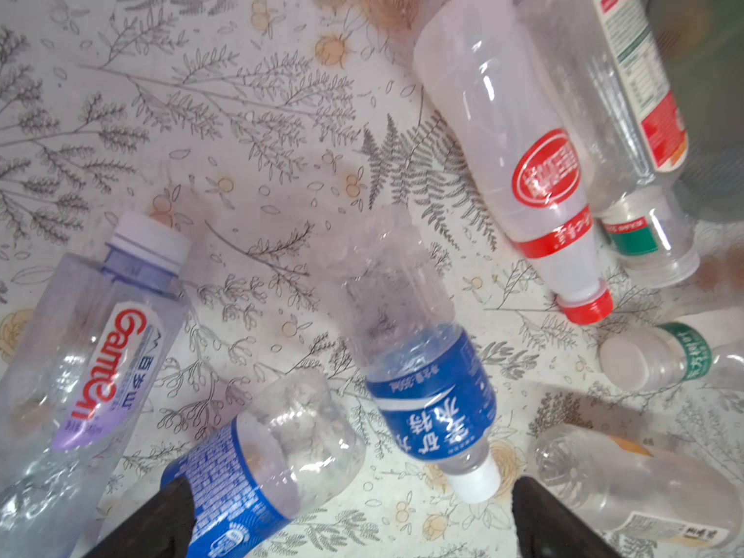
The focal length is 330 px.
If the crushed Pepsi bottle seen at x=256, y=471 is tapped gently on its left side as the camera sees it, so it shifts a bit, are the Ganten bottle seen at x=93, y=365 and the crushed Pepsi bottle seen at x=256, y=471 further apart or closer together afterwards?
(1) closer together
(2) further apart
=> (2)
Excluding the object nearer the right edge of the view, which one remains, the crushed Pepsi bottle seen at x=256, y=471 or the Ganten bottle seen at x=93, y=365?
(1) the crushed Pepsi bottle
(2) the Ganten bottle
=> (2)
